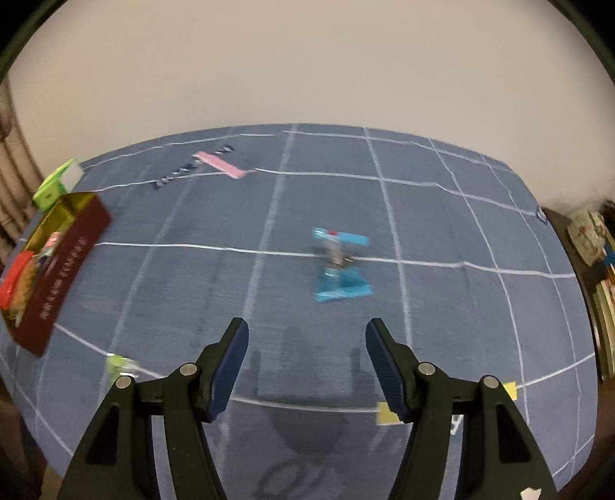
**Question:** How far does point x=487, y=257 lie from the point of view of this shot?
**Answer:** 20.6 cm.

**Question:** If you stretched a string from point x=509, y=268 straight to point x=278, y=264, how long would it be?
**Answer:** 25.5 cm.

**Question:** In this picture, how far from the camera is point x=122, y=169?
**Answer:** 33.5 cm.

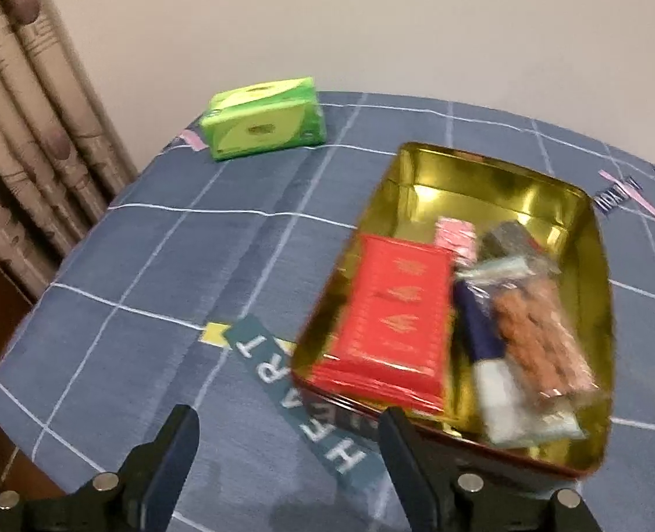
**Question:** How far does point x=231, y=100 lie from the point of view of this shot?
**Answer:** 38.1 cm.

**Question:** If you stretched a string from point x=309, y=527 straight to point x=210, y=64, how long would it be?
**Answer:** 65.8 cm.

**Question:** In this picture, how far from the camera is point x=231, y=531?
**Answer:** 15.0 cm.

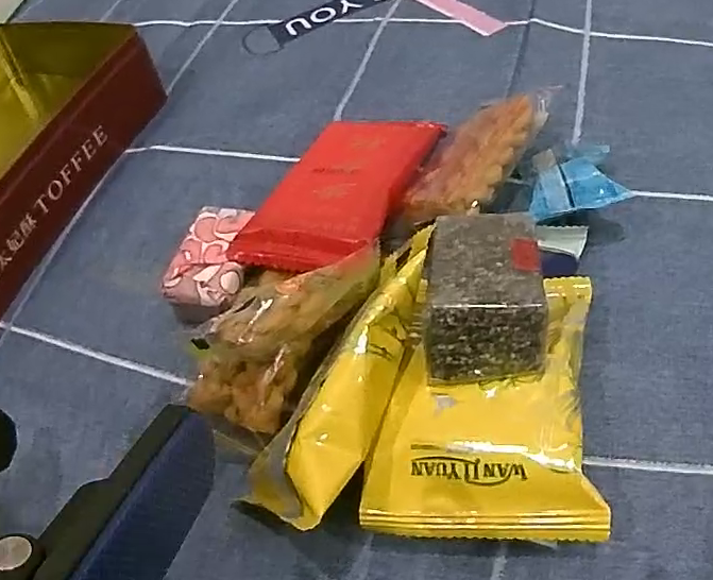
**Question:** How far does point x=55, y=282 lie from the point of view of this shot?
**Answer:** 31.1 cm.

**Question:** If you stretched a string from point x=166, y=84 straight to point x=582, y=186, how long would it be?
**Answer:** 27.4 cm.

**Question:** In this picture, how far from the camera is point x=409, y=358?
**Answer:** 20.1 cm.

